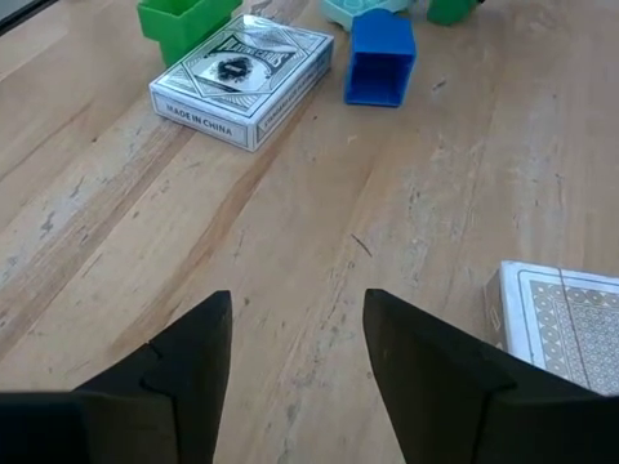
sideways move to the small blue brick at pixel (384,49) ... 5.4 cm right.
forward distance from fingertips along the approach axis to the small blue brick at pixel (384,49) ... 13.1 cm.
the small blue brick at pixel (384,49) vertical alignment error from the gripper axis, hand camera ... 6.9 cm up.
